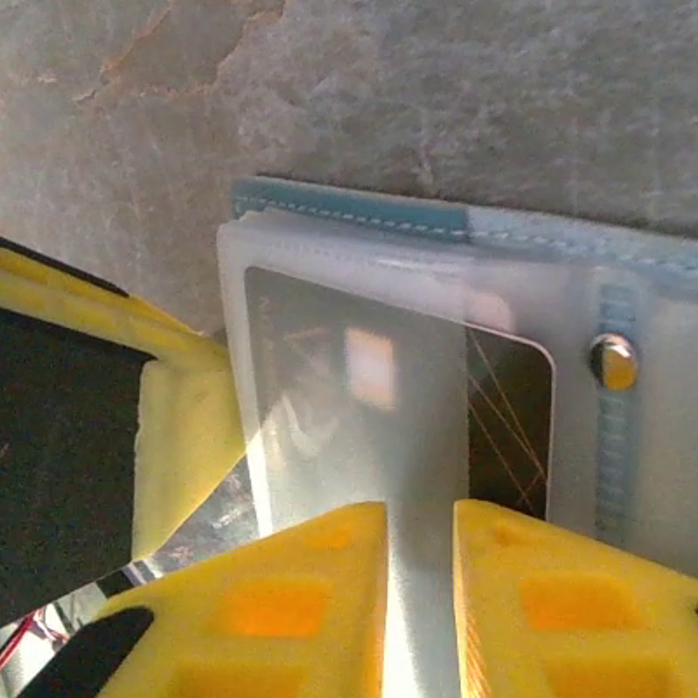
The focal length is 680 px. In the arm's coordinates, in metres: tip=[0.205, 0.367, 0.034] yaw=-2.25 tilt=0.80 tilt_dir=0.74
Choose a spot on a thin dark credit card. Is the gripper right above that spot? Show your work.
Thin dark credit card: at (351, 369)
Going straight down, the gripper lands at: (450, 512)
Gap right in the image: about -0.018 m
Gap up in the image: about 0.018 m
Image right, in the arm's axes = (cos(yaw), sin(yaw)) = (cos(-2.25), sin(-2.25)) = (-0.628, -0.778)
Image up, in the arm's axes = (-sin(yaw), cos(yaw)) = (0.778, -0.628)
Move = gap right * image right + gap up * image up = -0.018 * (-0.628, -0.778) + 0.018 * (0.778, -0.628) = (0.025, 0.003) m
New position = tip + move = (0.205, 0.367) + (0.025, 0.003) = (0.230, 0.370) m
Distance to move = sqrt(0.025^2 + 0.003^2) = 0.025 m
Lined up (within 0.02 m)? 0.025 >= 0.02, so no
